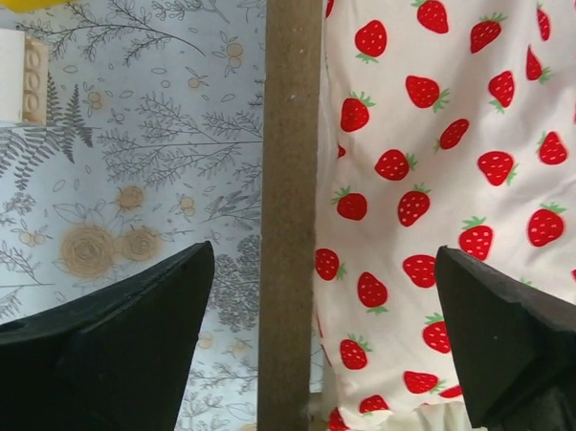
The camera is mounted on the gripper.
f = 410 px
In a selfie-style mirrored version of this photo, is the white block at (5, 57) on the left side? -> no
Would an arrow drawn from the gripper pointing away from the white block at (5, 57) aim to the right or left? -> right
